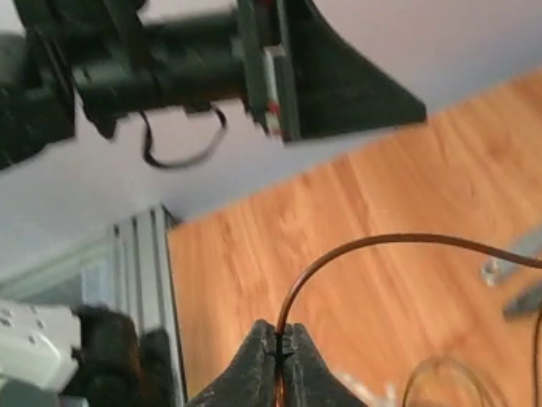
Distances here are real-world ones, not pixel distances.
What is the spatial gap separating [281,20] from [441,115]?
0.52 metres

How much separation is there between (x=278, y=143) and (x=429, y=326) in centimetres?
35.8

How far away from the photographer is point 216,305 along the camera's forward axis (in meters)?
0.72

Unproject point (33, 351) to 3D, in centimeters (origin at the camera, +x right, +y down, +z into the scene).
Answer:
(-20.5, 12.8, 51.4)

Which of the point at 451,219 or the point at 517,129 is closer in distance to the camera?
the point at 451,219

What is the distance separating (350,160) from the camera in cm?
79.9

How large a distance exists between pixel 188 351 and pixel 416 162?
35.9cm

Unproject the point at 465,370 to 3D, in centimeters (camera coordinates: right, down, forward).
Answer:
(18.2, 15.6, 55.0)

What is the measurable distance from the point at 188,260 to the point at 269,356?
26.83 inches

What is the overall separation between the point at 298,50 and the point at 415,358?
0.36 meters

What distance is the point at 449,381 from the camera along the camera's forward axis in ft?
1.80

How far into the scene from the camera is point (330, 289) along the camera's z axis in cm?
67.0

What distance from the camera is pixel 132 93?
0.38m

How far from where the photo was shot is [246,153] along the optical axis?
0.85m

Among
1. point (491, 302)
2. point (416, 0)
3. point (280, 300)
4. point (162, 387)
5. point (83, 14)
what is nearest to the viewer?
point (83, 14)

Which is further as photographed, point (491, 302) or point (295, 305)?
point (295, 305)

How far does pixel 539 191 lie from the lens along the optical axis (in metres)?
0.66

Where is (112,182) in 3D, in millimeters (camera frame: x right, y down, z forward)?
(-217, -28, 841)

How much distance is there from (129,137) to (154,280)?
189mm

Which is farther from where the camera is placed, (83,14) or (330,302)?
(330,302)

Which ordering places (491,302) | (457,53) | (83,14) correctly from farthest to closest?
(457,53) → (491,302) → (83,14)

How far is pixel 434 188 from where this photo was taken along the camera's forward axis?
2.339 feet

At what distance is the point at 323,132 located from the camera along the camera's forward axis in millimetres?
349
